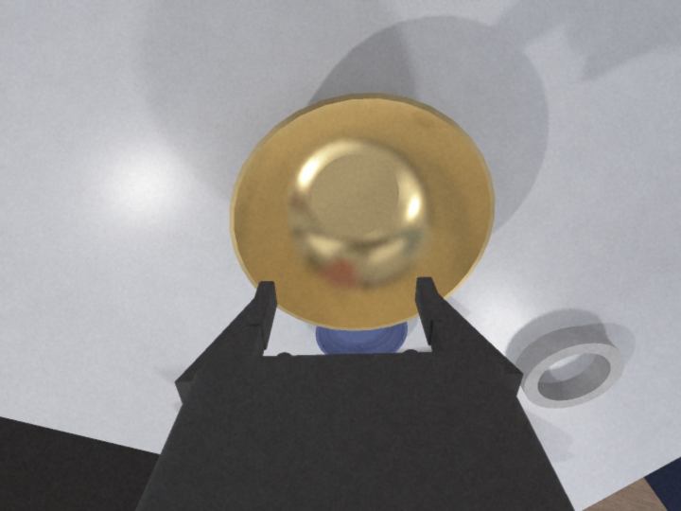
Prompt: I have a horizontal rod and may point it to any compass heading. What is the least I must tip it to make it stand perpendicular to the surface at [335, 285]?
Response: 32 degrees.

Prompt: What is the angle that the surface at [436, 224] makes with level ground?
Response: 49 degrees.

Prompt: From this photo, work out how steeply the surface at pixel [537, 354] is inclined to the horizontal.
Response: 90 degrees.

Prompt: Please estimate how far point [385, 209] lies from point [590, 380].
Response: 12.8 inches.

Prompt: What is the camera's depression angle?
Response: 57 degrees.

